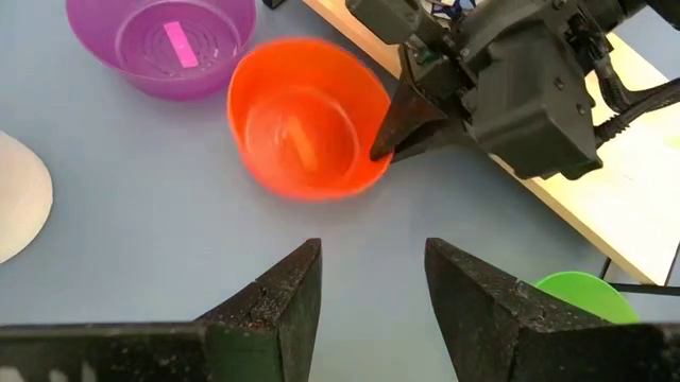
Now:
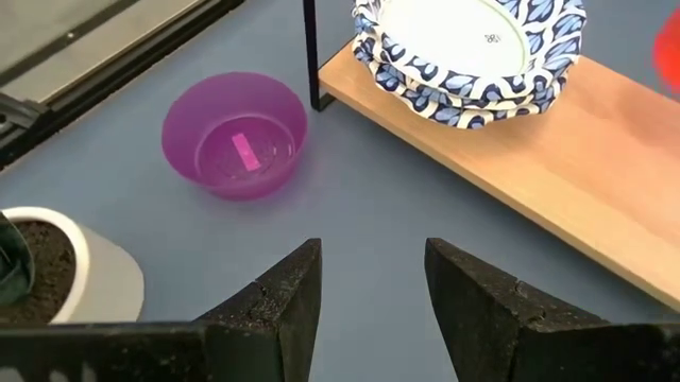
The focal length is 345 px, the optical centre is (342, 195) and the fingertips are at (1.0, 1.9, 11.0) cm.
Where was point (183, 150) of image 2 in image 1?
[99, 27]
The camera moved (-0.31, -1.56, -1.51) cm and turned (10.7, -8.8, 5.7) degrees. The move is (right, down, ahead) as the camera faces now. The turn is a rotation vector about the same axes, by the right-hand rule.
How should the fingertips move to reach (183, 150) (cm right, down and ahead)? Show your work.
In image 1: (99, 27)
Lens distortion: small
With the camera's turn undone = (99, 27) rotated by (-10.7, 8.8, -5.7) degrees = (172, 130)
Disparity in y = 130 − 150 = -20 px
Pixels from centre = 130 − 195 = -65 px
Depth = (focal length × move down − pixels from centre × move ahead) ÷ disparity = (345 × (-1.56) − (-65) × (-1.51)) ÷ (-20) = (-538.2 − 98.15) ÷ (-20) = -636.35 ÷ (-20) = 31.8 cm
Right of the camera ≈ -14.8 cm
Down from the camera ≈ -4.2 cm
From the fingertips = (right, down, depth) − fingertips = (-14.8, -4.2, 31.8) − (1.0, 1.9, 11.0) = (-15.8, -6.1, 20.8) cm
If I closed now, would that point be between the fingertips? no
